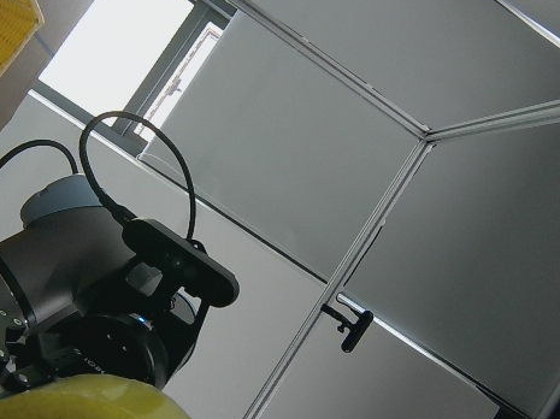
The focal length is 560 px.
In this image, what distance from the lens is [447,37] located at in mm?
2905

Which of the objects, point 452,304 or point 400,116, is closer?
point 400,116

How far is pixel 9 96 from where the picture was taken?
47.56 inches

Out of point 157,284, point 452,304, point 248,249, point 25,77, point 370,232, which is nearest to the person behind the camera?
point 157,284

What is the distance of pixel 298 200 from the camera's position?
2.813m

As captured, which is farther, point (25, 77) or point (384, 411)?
point (384, 411)

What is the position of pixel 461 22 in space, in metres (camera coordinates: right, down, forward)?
(0.938, -0.969, 2.915)

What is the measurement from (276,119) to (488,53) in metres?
1.164

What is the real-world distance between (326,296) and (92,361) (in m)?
1.155

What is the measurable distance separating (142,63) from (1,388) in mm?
2748

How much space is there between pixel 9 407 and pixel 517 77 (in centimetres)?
316.8

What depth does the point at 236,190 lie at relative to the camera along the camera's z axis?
276.2cm

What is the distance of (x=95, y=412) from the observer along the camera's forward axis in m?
0.184

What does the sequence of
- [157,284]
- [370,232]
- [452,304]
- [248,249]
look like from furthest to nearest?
[452,304], [248,249], [370,232], [157,284]

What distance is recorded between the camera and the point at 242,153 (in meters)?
2.768

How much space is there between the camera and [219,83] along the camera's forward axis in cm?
275.1

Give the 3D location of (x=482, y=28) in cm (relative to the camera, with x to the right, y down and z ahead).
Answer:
(104.8, -94.1, 293.2)

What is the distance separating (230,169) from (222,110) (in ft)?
0.972

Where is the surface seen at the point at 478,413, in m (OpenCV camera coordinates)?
(0.985, 1.014, 2.851)

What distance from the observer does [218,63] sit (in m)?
2.750

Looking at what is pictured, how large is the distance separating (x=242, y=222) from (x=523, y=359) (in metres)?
1.618

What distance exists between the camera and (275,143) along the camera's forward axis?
279.3 cm

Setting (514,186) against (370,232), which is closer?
(370,232)
